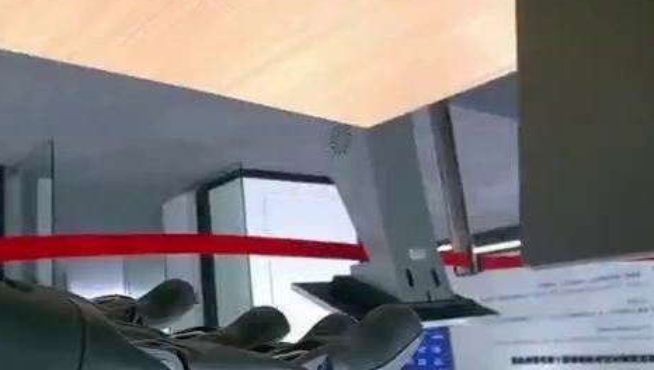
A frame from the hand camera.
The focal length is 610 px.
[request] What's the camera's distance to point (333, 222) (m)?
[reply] Maybe 3.959 m.
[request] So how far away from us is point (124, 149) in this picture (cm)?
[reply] Close to 298.9 cm.
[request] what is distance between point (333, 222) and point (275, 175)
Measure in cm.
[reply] approx 48.8 cm
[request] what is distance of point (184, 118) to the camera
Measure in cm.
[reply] I'd say 268.1 cm.
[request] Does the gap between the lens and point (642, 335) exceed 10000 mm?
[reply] nope
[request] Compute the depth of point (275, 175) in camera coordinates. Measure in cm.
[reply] Roughly 382.1 cm.
